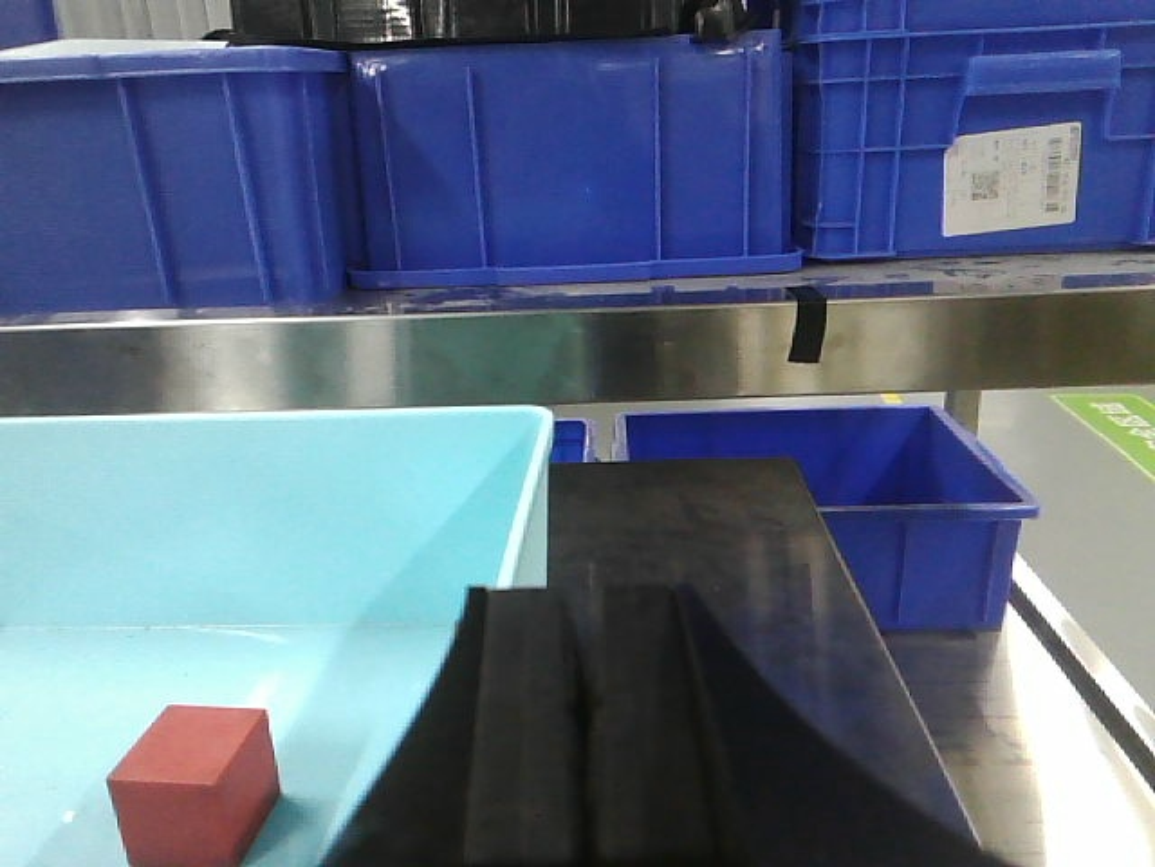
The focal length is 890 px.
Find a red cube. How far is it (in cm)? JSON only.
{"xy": [194, 790], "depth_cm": 25.9}
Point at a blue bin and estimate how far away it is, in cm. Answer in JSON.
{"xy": [623, 158], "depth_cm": 66.8}
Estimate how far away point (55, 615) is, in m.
0.399
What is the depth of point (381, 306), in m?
0.571
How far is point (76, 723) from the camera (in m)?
0.338
